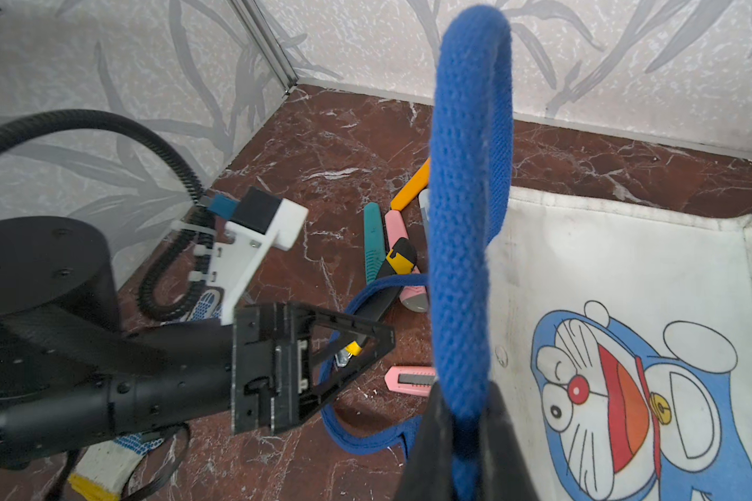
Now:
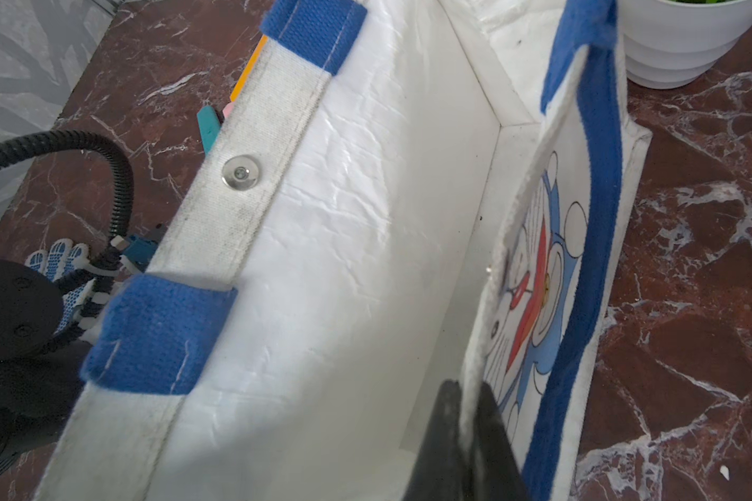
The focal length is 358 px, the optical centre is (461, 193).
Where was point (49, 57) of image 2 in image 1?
[230, 113]
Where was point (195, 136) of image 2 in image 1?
[352, 229]
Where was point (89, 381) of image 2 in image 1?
moved
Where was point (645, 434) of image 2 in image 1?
out of view
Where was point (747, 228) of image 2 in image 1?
out of view
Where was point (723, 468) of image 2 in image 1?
out of view
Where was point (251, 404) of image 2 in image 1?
out of view
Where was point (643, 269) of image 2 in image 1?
out of view
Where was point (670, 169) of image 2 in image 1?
out of view
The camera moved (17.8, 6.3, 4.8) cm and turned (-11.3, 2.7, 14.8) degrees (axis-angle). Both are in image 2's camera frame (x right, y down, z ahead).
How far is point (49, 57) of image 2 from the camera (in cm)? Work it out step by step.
In image 1: (230, 113)
Lens distortion: small, but non-square pixels can throw off triangulation
Estimated depth ≈ 62.8 cm
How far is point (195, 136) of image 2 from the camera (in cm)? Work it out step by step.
In image 1: (352, 229)
Lens distortion: small
With the camera's turn undone = (352, 229) rotated by (11.3, -2.7, -14.8) degrees = (338, 188)
Parallax in x = 338 − 195 = 143 px
Pixels from centre = 338 − 461 = -123 px
Depth = (focal length × move right − pixels from centre × move ahead) / parallax = (358 × 17.8 − (-123) × 4.8) / 143 = (6372.4 − (-590.4)) / 143 = 6962.8 / 143 = 48.7 cm
